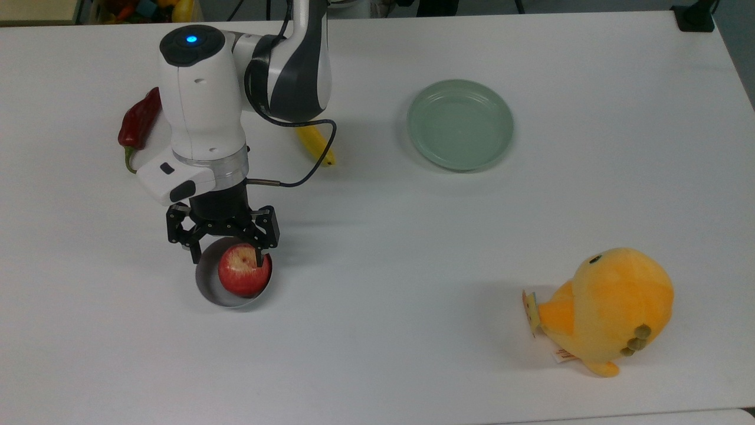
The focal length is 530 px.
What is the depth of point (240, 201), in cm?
69.2
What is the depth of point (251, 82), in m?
0.632
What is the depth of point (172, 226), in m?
0.729
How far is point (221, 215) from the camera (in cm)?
68.3
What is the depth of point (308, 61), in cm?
62.5
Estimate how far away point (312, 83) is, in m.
0.628
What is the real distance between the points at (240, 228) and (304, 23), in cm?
28.7
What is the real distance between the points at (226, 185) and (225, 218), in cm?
5.8
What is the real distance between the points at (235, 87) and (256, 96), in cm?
5.3
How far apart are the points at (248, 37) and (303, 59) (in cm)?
8.0
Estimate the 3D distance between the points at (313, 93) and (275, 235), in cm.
23.0
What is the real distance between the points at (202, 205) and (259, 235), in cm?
11.5
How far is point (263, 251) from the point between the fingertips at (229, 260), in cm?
6.4
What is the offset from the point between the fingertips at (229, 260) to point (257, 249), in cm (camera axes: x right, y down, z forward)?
5.0, -1.9, -3.4
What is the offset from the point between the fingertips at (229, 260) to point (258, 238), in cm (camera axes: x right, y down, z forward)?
4.9, -3.5, -2.4
